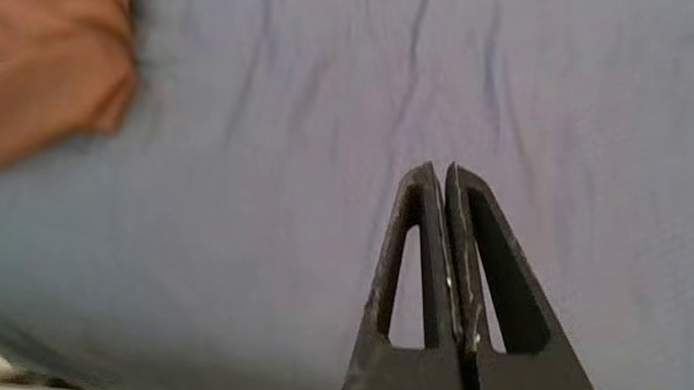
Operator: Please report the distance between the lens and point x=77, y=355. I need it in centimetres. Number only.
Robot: 38.8
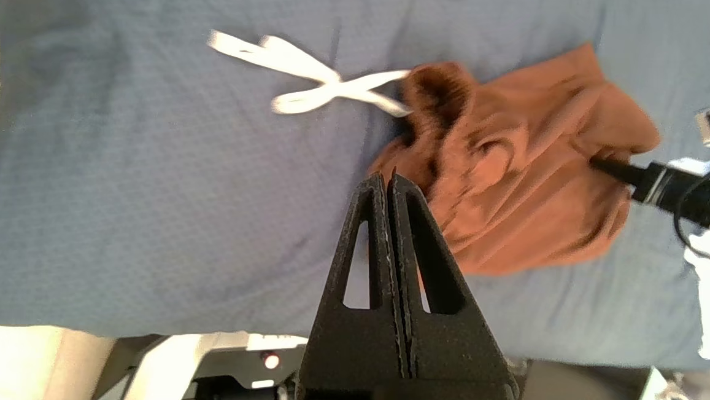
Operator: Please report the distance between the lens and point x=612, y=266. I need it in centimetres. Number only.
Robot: 72.1
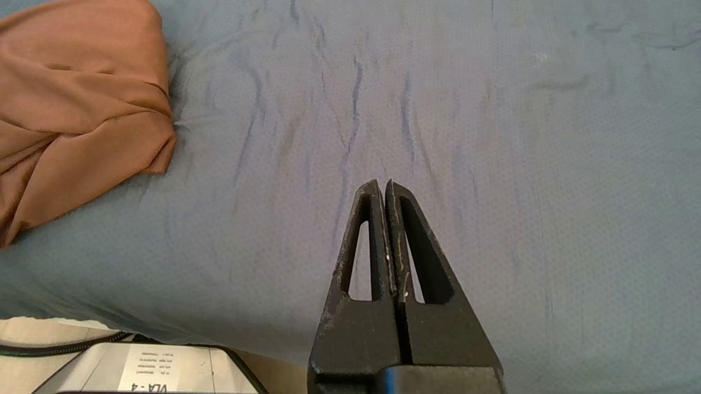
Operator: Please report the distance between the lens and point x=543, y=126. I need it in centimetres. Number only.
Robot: 38.9
